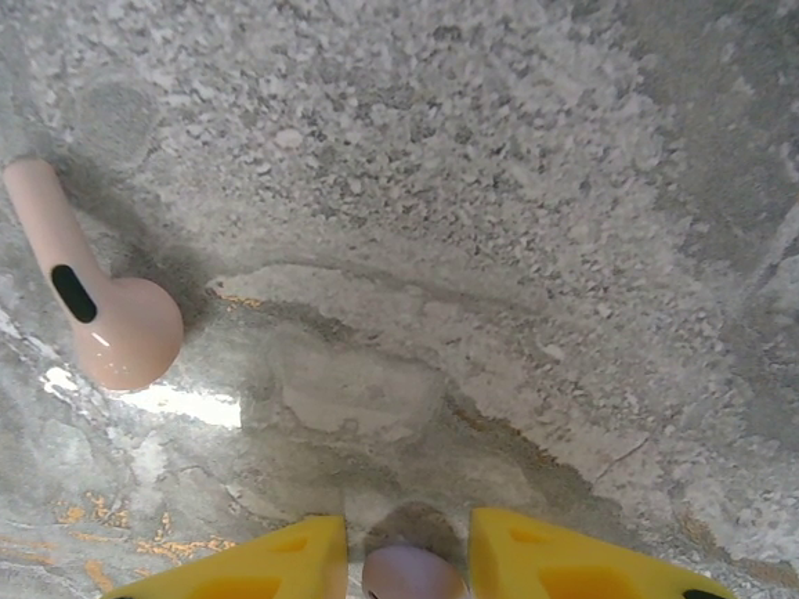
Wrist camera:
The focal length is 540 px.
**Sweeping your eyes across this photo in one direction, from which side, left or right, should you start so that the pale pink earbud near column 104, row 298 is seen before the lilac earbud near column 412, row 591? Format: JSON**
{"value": "left"}

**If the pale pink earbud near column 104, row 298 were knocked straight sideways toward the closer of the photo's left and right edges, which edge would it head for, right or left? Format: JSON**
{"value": "left"}

